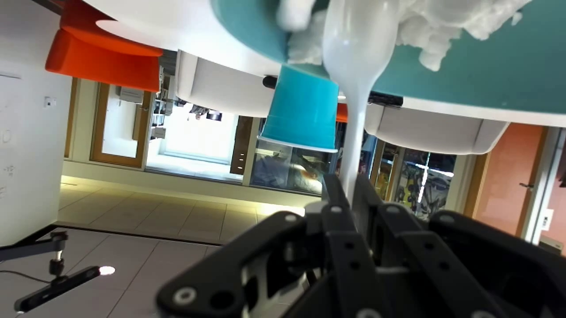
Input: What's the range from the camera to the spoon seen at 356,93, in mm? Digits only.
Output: 152
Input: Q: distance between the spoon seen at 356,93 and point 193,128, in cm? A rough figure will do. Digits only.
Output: 673
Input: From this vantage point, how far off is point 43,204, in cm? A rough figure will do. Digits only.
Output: 407
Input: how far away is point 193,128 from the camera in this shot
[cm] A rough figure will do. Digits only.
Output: 658
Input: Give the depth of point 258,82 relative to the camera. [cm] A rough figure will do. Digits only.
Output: 146
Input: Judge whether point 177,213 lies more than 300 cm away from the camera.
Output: Yes.
